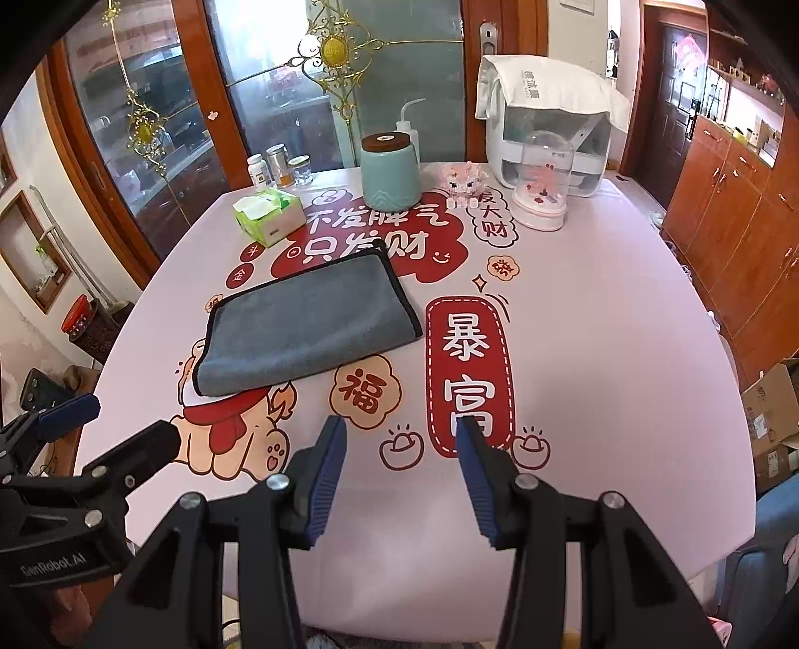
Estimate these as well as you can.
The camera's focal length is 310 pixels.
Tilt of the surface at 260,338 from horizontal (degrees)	0°
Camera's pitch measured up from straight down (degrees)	38°
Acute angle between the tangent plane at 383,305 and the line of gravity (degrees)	69°
